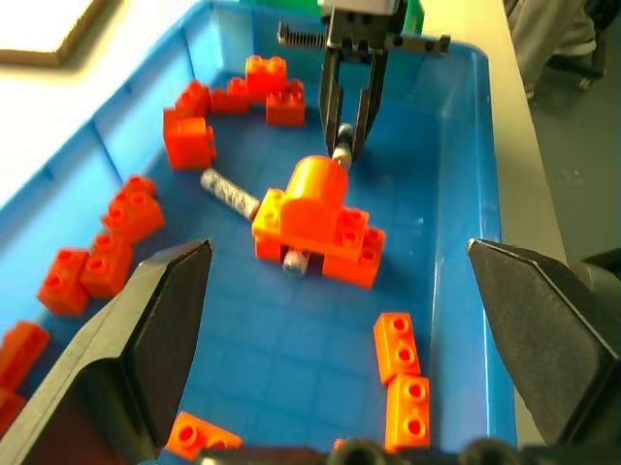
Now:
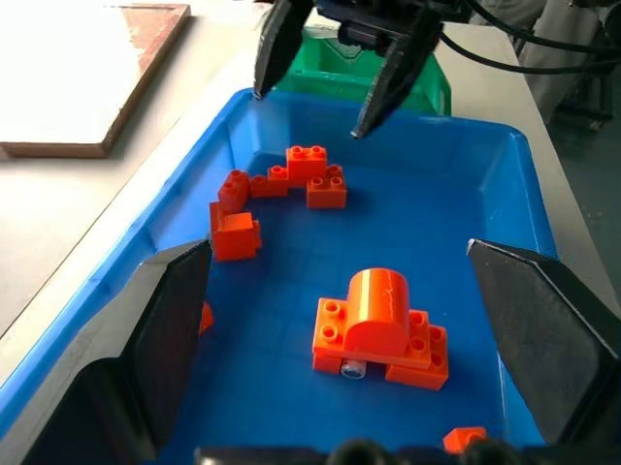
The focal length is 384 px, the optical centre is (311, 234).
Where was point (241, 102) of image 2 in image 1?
[201, 10]
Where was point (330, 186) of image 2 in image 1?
[289, 101]
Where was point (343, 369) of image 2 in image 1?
[285, 264]
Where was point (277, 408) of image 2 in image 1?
[220, 298]
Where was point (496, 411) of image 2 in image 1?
[424, 307]
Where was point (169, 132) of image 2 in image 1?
[131, 45]
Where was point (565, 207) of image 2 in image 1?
[520, 136]
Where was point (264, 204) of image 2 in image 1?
[223, 118]
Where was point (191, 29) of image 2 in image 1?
out of view
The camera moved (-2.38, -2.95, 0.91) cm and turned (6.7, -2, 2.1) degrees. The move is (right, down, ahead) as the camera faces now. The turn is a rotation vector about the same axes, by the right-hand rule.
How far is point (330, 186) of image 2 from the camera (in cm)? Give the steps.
Same point in image 1: (289, 101)
Lens distortion: small
With the camera's turn undone = (289, 101) rotated by (-6.7, 2, -2.1) degrees = (299, 150)
Parallax in y = 150 − 186 = -36 px
Pixels from centre = 150 − 234 = -84 px
Depth = (focal length × move down − pixels from centre × move ahead) ÷ parallax = (384 × (-2.95) − (-84) × 0.91) ÷ (-36) = (-1132.8 − (-76.44)) ÷ (-36) = -1056.36 ÷ (-36) = 29.3 cm
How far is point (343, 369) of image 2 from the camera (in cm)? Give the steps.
Same point in image 1: (285, 264)
Lens distortion: small
With the camera's turn undone = (285, 264) rotated by (-6.7, 2, -2.1) degrees = (300, 310)
Parallax in y = 310 − 369 = -59 px
Pixels from centre = 310 − 234 = 76 px
Depth = (focal length × move down − pixels from centre × move ahead) ÷ parallax = (384 × (-2.95) − 76 × 0.91) ÷ (-59) = (-1132.8 − 69.16) ÷ (-59) = -1201.96 ÷ (-59) = 20.4 cm
